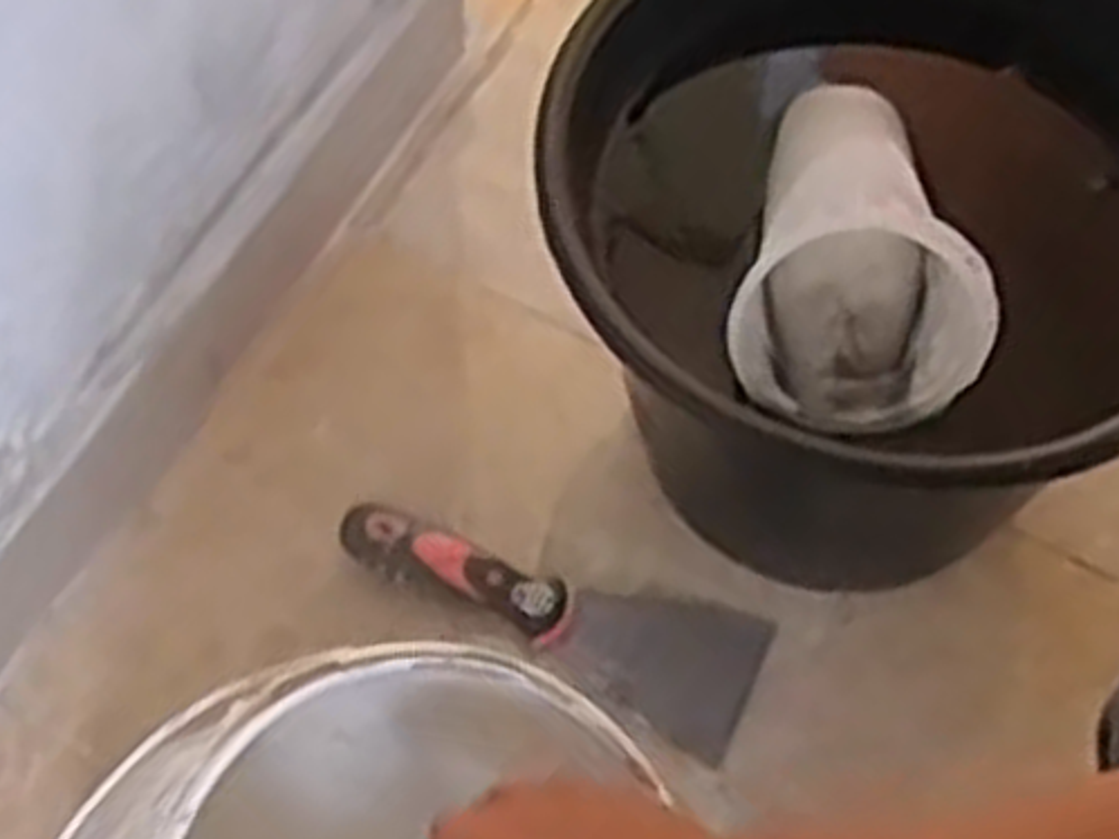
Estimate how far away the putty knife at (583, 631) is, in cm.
76.2
